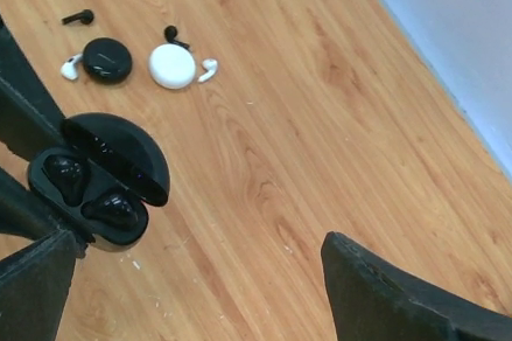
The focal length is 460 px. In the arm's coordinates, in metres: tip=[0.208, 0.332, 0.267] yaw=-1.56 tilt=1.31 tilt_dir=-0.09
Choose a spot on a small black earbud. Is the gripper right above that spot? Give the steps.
Small black earbud: at (65, 172)
Going straight down, the gripper lands at: (102, 330)
Error right in the picture: about -0.044 m
Error up in the picture: about 0.025 m
Picture right, in the arm's axes = (cos(yaw), sin(yaw)) = (cos(-1.56), sin(-1.56)) = (0.011, -1.000)
Picture up, in the arm's axes = (-sin(yaw), cos(yaw)) = (1.000, 0.011)
Move = error right * picture right + error up * picture up = -0.044 * (0.011, -1.000) + 0.025 * (1.000, 0.011) = (0.025, 0.044) m
Target = tip + move = (0.208, 0.332) + (0.025, 0.044) = (0.233, 0.376) m
Length of the move = sqrt(0.025^2 + 0.044^2) = 0.051 m
Lined up (within 0.02 m)? 0.051 >= 0.02, so no
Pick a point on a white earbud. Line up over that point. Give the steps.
White earbud: at (69, 70)
Going straight down, the gripper lands at: (102, 330)
Error right in the picture: about -0.055 m
Error up in the picture: about 0.233 m
Picture right, in the arm's axes = (cos(yaw), sin(yaw)) = (cos(-1.56), sin(-1.56)) = (0.011, -1.000)
Picture up, in the arm's axes = (-sin(yaw), cos(yaw)) = (1.000, 0.011)
Move = error right * picture right + error up * picture up = -0.055 * (0.011, -1.000) + 0.233 * (1.000, 0.011) = (0.232, 0.058) m
Target = tip + move = (0.208, 0.332) + (0.232, 0.058) = (0.440, 0.390) m
Length of the move = sqrt(0.232^2 + 0.058^2) = 0.239 m
Lined up already (within 0.02 m)? 0.239 >= 0.02, so no
